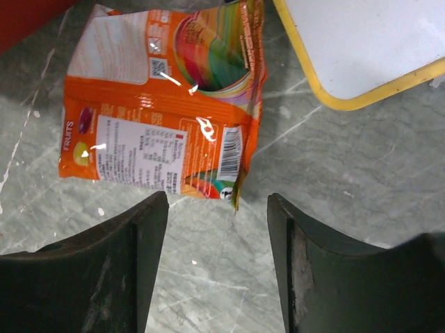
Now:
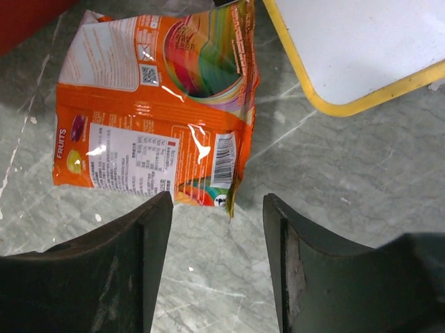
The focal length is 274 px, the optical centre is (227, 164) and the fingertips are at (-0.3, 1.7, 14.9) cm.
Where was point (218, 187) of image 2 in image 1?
[224, 180]
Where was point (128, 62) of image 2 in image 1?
[138, 56]
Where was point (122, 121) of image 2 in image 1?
[131, 114]
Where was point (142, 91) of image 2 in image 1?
[151, 85]
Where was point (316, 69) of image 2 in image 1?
[322, 64]
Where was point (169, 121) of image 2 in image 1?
[177, 114]
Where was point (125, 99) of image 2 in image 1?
[134, 92]
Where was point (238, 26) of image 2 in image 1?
[246, 22]
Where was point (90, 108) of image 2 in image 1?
[98, 101]
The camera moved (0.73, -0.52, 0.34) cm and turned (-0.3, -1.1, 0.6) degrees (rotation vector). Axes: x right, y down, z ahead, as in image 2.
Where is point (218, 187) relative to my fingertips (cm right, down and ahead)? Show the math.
Same point in image 1: (224, 180)
Lens distortion: small
Without the rotation = (224, 180) rotated by (0.3, 1.1, -0.6) degrees = (229, 179)
Shift in x = 229 - 218 = 11 px
Pixels from centre = 229 - 227 = 2 px
Depth = (focal length × move right - pixels from centre × move ahead) / shift = (274 × 0.73 - 2 × 0.34) / 11 = (200.02 - 0.68) / 11 = 199.34 / 11 = 18.1 cm
Right of the camera = (x - centre x) × depth / focal length = (218 - 227) × 18.1 / 274 = -0.6 cm
Down from the camera = (y - centre y) × depth / focal length = (187 - 164) × 18.1 / 274 = 1.5 cm
Offset = (right, down, depth) - fingertips = (-0.6, 1.5, 18.1) - (-0.3, 1.7, 14.9) = (-0.3, -0.2, 3.2) cm
Would closing now pinch that exact spot? no
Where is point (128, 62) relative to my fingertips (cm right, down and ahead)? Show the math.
Same point in image 1: (138, 56)
Lens distortion: small
Without the rotation = (138, 56) rotated by (0.3, 1.1, -0.6) degrees = (142, 56)
Shift in x = 142 - 128 = 14 px
Pixels from centre = 142 - 227 = -85 px
Depth = (focal length × move right - pixels from centre × move ahead) / shift = (274 × 0.73 - (-85) × 0.34) / 14 = (200.02 - (-28.9)) / 14 = 228.92 / 14 = 16.4 cm
Right of the camera = (x - centre x) × depth / focal length = (128 - 227) × 16.4 / 274 = -5.9 cm
Down from the camera = (y - centre y) × depth / focal length = (62 - 164) × 16.4 / 274 = -6.1 cm
Offset = (right, down, depth) - fingertips = (-5.9, -6.1, 16.4) - (-0.3, 1.7, 14.9) = (-5.6, -7.8, 1.5) cm
Would closing now pinch that exact spot? no
